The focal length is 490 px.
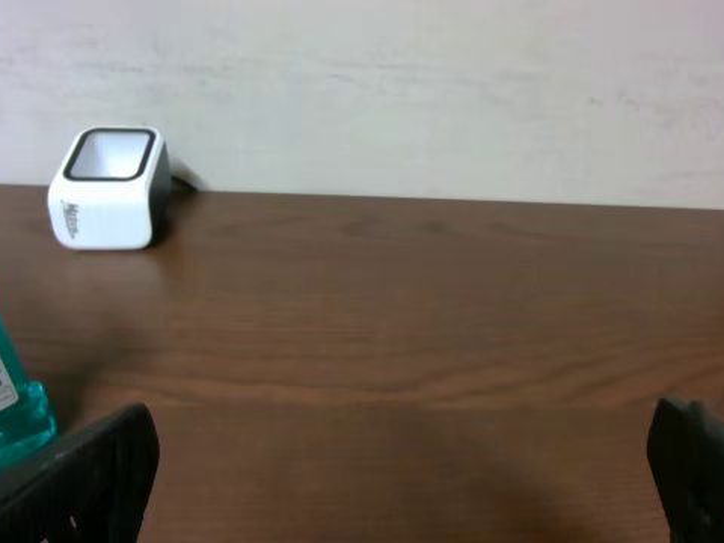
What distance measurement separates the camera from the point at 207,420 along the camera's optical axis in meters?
0.31

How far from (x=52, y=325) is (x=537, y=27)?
1.763ft

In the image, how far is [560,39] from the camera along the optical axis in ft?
1.70

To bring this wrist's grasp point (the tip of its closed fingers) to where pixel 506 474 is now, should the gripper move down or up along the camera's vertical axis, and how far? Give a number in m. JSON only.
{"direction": "down", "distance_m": 0.082}

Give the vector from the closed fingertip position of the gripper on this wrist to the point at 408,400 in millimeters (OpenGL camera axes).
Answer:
(25, -51, -230)

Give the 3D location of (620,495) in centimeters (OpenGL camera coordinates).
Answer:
(14.5, -12.6, -26.3)

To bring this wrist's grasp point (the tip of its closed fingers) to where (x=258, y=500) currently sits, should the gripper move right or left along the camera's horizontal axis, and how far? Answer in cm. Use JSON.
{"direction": "left", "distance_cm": 6.0}

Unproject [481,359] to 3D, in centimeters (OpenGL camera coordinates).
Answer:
(9.0, -6.6, -35.9)

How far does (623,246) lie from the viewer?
1.712 ft

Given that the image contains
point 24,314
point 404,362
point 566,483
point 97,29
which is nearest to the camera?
point 566,483

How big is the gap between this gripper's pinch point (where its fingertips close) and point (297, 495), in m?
0.20

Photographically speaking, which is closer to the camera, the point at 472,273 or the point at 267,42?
the point at 472,273

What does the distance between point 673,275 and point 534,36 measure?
292 millimetres

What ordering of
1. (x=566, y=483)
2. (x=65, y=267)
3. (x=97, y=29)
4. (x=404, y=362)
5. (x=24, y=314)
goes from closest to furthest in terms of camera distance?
(x=566, y=483), (x=404, y=362), (x=24, y=314), (x=65, y=267), (x=97, y=29)

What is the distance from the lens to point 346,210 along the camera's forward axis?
57.7cm

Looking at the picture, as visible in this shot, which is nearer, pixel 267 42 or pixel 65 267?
pixel 65 267

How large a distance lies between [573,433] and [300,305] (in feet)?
0.75

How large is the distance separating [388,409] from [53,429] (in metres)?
0.20

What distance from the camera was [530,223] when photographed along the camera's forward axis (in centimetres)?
56.0

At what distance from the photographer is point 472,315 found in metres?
0.41

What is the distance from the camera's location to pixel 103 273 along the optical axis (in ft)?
1.47

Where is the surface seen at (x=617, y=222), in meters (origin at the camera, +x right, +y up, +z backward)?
(0.311, 0.059, -0.572)

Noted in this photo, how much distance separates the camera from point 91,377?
33.9 centimetres

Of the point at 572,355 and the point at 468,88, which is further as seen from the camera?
the point at 468,88

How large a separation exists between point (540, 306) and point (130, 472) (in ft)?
1.26

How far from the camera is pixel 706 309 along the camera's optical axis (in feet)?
1.38

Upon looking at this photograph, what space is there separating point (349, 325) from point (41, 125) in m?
0.45
